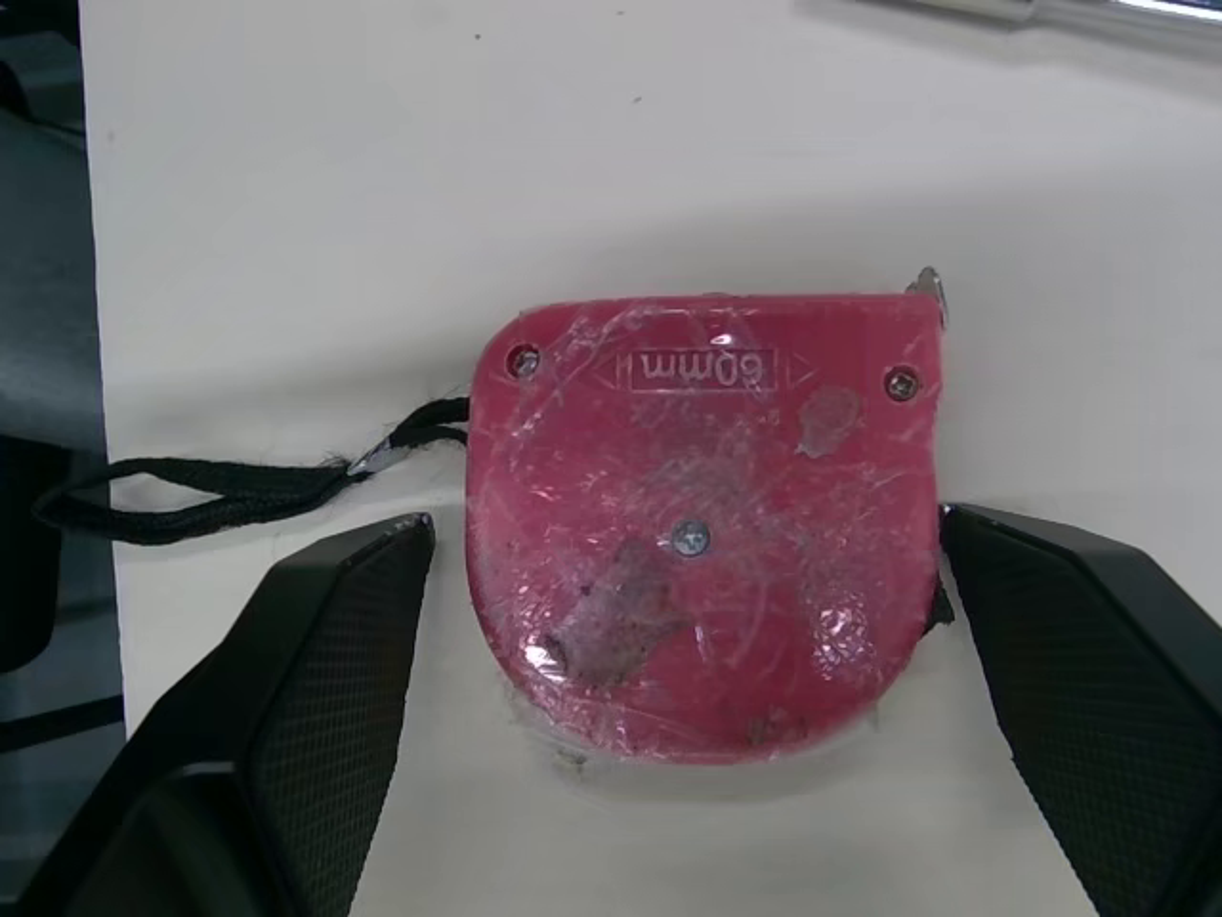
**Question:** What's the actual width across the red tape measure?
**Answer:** 2.2 inches.

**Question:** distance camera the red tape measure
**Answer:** 3.4 inches.

